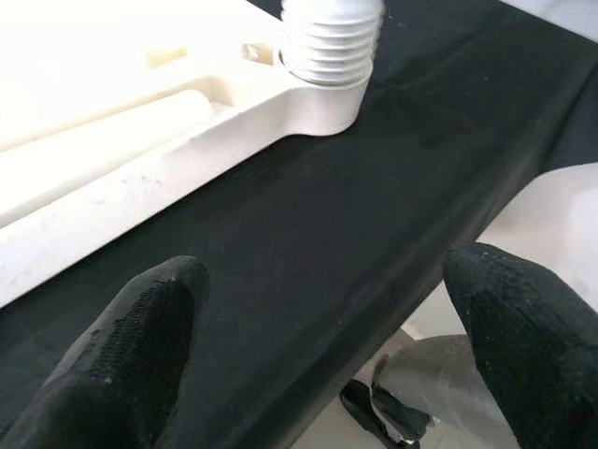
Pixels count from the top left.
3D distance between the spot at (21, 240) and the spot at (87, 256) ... 4.0 cm.
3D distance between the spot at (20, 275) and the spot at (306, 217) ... 15.1 cm.
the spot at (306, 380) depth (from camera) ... 18.9 cm.
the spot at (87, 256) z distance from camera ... 20.6 cm.
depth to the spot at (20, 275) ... 17.8 cm.
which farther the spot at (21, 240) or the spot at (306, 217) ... The spot at (306, 217).
